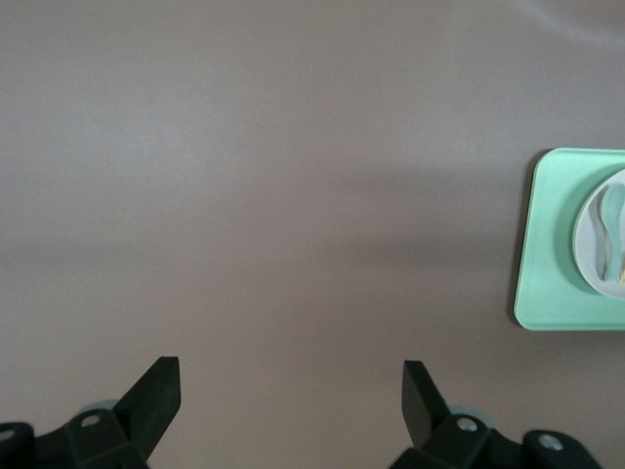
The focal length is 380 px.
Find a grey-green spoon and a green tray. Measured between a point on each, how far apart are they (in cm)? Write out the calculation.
Grey-green spoon: pixel (610, 195), depth ≈ 52.1 cm
Green tray: pixel (557, 300), depth ≈ 56.3 cm
Difference across the image ≈ 15.9 cm
Depth difference = 56.3 - 52.1 = 4.2 cm
Total distance = sqrt(difference across the image^2 + depth difference^2) = sqrt(15.9^2 + 4.2^2) = 16.4 cm
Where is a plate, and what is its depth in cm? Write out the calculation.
Pixel: (589, 234)
Edge pixels: (599, 186), (599, 292)
Span in the image = 292 - 186 = 106 px
True span ≈ 15.5 cm
Distance from the camera = focal length * true span / span in the image = 380 * 15.5 / 106 = 55.6 cm
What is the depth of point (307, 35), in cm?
46.9
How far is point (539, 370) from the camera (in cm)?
58.8
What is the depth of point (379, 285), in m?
0.541
